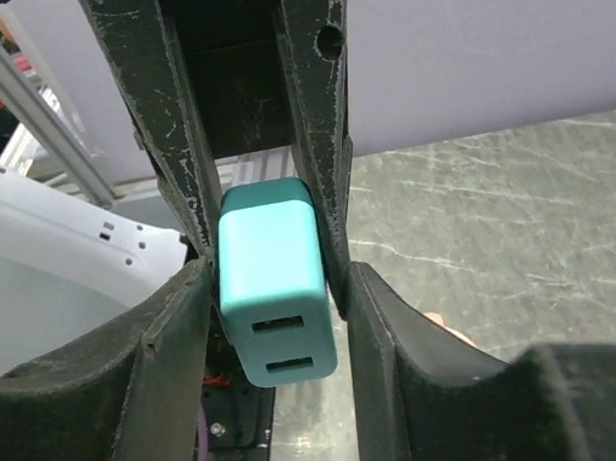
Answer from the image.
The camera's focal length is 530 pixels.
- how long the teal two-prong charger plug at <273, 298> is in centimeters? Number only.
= 5.6
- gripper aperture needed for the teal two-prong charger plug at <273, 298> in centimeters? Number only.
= 2.5
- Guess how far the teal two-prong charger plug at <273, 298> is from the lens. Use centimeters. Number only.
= 12.4
